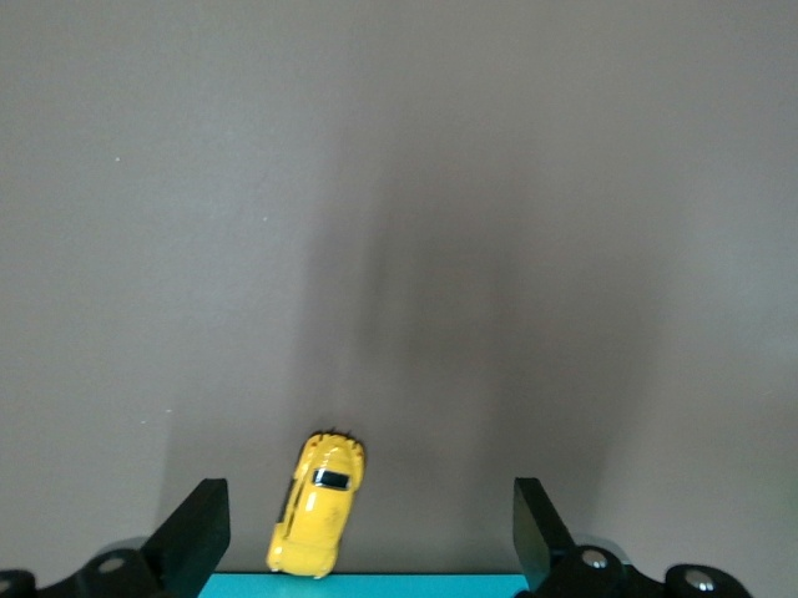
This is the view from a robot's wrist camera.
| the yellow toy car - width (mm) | 45 |
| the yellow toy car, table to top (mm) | 30 |
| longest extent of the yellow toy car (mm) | 108 |
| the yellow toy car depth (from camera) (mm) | 328 |
